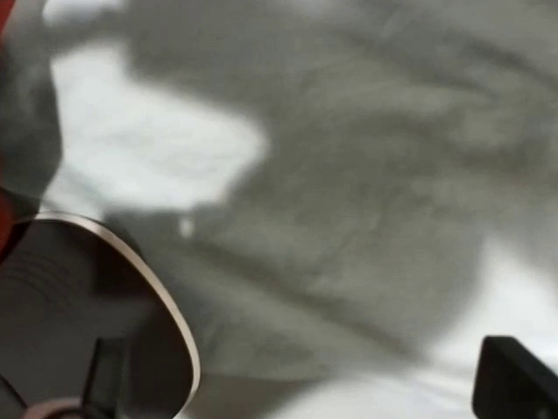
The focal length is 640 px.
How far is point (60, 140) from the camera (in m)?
0.283
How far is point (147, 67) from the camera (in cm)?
27.3
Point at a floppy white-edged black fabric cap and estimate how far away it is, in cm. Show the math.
Position in the image: (71, 293)
Edge pixels: (22, 401), (146, 265)
Size in pixels = sqrt((146 - 22)^2 + (401 - 265)^2) = 184 px
Physical size ≈ 7.9 cm
Depth = focal length * physical size / size in pixels = 640 * 7.9 / 184 = 27.5 cm
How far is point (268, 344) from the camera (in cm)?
29.8
